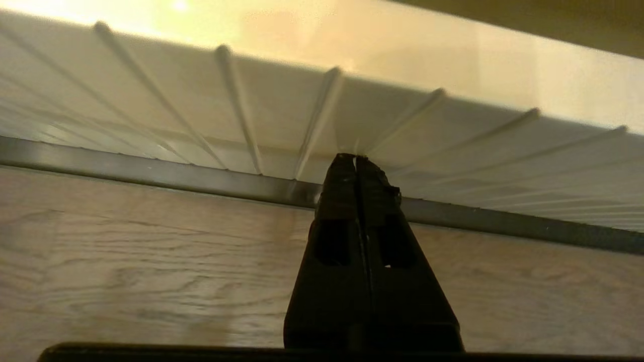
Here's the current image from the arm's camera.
Measured from the camera, the point at <108, 240> is forty-four centimetres away.
The point at <575, 344> appears at a camera distance of fifty centimetres.
The point at <53, 240> is at a depth of forty-three centimetres.
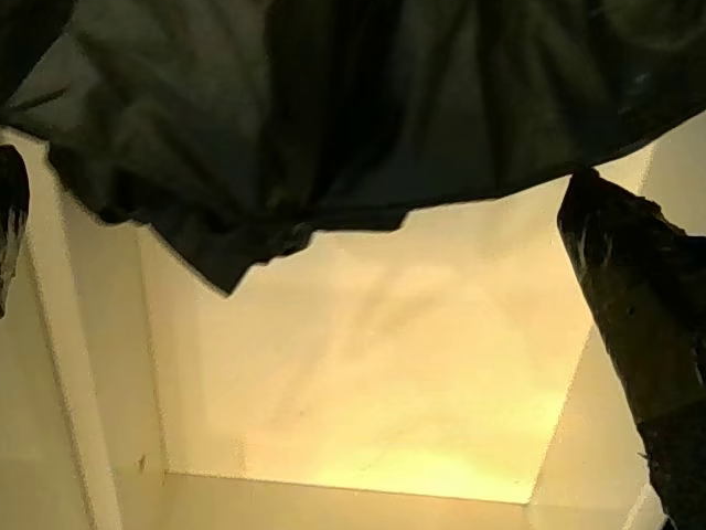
Measured from the camera, the umbrella at <362, 12> is fifteen centimetres away.
The point at <581, 499> appears at a camera distance of thirty-one centimetres.
The point at <303, 16> is at a depth of fourteen centimetres.
